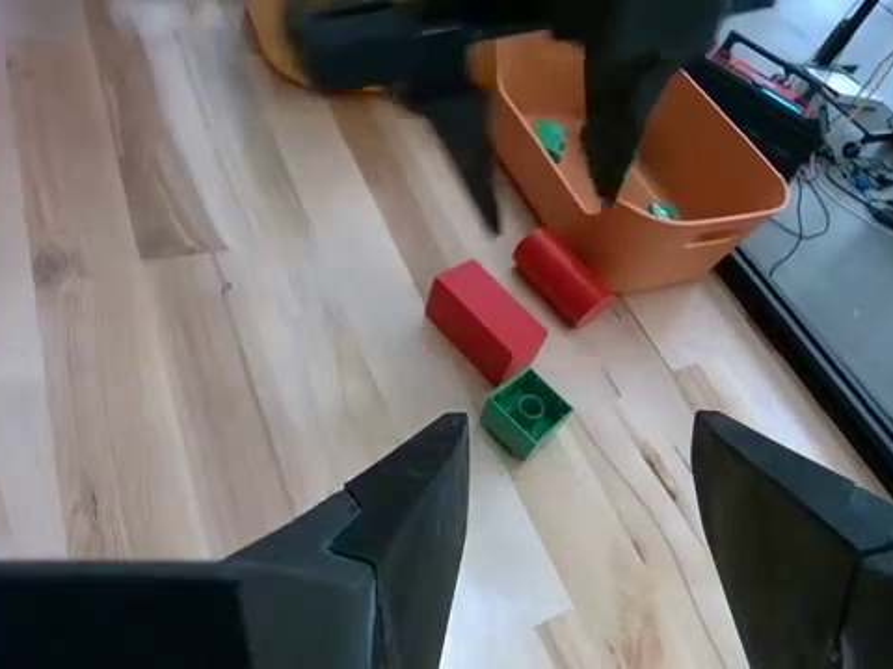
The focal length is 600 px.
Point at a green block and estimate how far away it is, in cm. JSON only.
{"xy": [525, 409], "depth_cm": 30.4}
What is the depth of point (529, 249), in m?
0.365
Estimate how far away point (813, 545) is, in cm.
6.7
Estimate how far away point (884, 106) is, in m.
3.007
